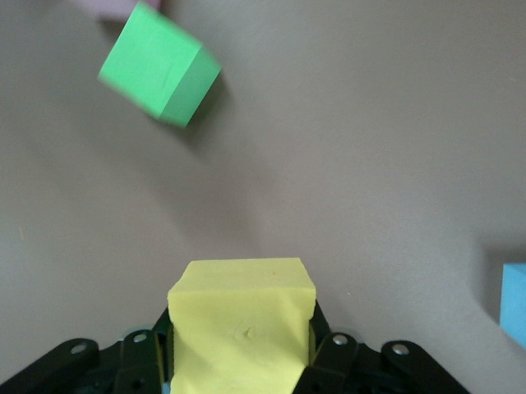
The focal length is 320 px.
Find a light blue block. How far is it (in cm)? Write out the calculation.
Location: (514, 275)
Opposite edges: (512, 263), (512, 338)
Span in the image = 338 - 263 = 75 px
Real span: about 6.4 cm
Depth = focal length * real span / span in the image = 320 * 6.4 / 75 = 27.3 cm
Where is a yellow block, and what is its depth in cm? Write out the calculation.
Location: (242, 312)
Opposite edges: (174, 326), (308, 326)
Span in the image = 308 - 174 = 134 px
Real span: about 5.4 cm
Depth = focal length * real span / span in the image = 320 * 5.4 / 134 = 12.9 cm
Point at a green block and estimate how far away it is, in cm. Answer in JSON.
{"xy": [158, 66], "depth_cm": 23.9}
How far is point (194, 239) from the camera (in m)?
0.316
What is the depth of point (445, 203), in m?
0.282
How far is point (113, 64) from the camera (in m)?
0.243
